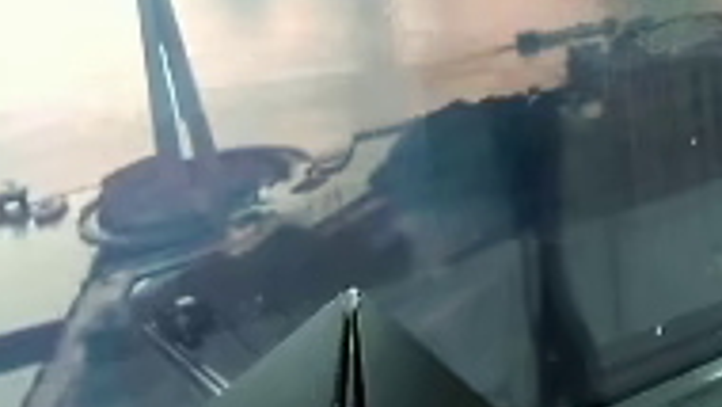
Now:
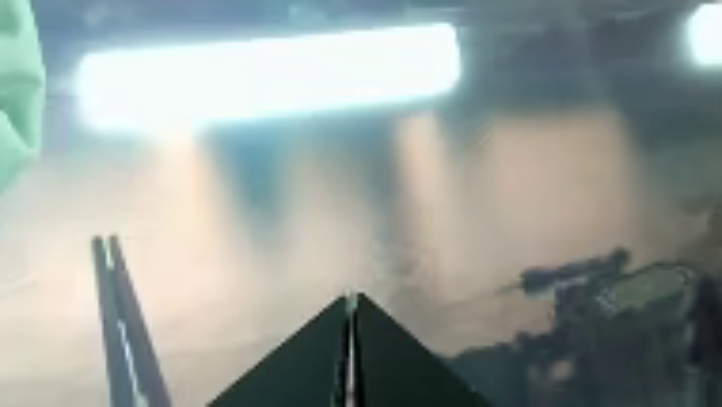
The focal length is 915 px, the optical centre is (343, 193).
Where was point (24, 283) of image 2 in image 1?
out of view
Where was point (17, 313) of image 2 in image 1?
out of view
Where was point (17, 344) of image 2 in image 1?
out of view
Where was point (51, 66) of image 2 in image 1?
out of view
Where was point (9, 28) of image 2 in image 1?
out of view
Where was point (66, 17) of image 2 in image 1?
out of view
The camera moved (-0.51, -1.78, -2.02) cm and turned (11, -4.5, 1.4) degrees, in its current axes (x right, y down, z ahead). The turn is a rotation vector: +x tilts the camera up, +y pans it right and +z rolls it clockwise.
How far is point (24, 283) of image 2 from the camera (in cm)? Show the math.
Same point in image 1: out of view, so can't triangulate
Estimated depth ≈ 36.8 cm
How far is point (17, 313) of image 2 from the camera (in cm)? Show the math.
Same point in image 1: out of view, so can't triangulate
Estimated depth ≈ 36.6 cm
